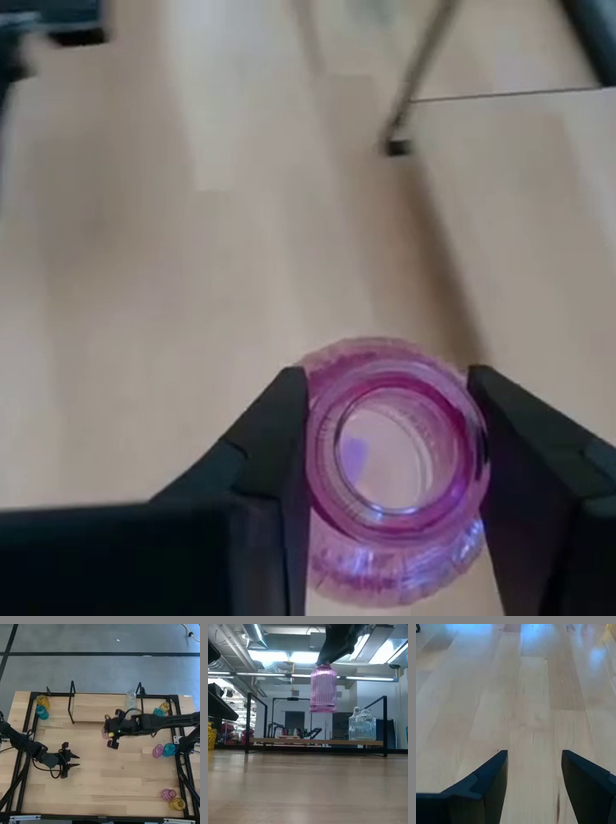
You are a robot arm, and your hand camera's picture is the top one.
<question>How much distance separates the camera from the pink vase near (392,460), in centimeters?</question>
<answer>The depth is 9.3 centimeters.</answer>
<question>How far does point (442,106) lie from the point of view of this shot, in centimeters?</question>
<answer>Its depth is about 34.9 centimeters.</answer>
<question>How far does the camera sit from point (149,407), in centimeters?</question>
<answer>Approximately 30.4 centimeters.</answer>
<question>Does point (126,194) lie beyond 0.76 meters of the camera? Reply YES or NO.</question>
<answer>NO.</answer>
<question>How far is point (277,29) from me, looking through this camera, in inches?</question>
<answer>Looks like 16.1 inches.</answer>
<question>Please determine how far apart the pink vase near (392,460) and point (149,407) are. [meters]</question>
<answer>Approximately 0.235 meters.</answer>
